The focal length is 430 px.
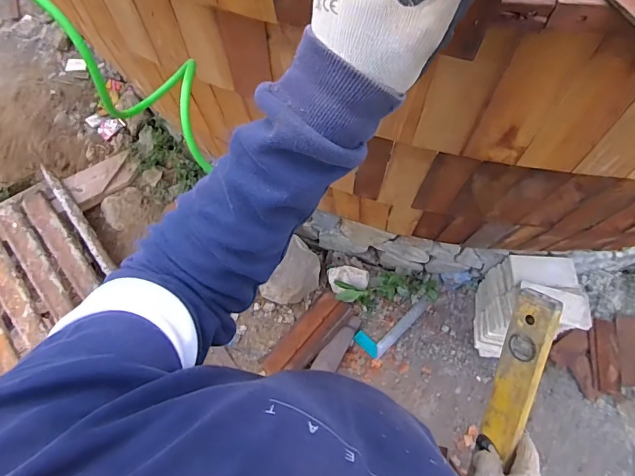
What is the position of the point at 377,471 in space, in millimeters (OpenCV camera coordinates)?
(39, 153, 284)

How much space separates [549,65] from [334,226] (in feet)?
3.213

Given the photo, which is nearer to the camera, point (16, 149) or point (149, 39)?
point (149, 39)

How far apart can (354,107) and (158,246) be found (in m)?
0.189

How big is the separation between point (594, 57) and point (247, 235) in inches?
18.48

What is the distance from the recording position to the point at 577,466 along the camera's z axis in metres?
1.413

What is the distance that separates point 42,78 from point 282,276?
142.6cm

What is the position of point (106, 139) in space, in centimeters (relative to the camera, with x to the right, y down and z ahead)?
(-87.5, -40.7, 173.4)

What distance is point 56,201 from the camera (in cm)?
157.5

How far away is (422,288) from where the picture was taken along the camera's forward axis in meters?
1.597

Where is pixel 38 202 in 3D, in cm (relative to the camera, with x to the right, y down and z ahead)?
(-104.1, -13.1, 154.9)

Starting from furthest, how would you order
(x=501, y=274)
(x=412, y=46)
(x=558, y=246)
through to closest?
(x=501, y=274)
(x=558, y=246)
(x=412, y=46)

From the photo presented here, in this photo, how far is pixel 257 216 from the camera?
0.300 m

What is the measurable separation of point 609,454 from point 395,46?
1.680 m

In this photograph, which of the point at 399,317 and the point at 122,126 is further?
the point at 122,126

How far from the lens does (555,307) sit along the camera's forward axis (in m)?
0.533

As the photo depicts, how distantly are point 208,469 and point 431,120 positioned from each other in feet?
1.869

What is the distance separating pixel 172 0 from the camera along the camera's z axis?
617 millimetres

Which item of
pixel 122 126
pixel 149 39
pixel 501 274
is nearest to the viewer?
pixel 149 39

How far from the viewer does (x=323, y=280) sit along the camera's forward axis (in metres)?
1.596

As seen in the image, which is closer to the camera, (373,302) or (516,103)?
(516,103)

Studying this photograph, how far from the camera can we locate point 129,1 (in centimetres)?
67.2

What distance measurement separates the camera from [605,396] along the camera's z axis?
4.848 feet
